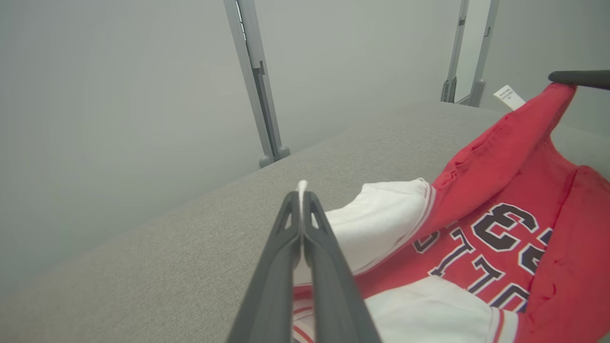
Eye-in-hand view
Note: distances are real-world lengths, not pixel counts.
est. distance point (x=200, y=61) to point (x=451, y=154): 55.0 centimetres.
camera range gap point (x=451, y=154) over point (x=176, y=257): 9.0 centimetres.
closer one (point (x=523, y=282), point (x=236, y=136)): Point (x=523, y=282).
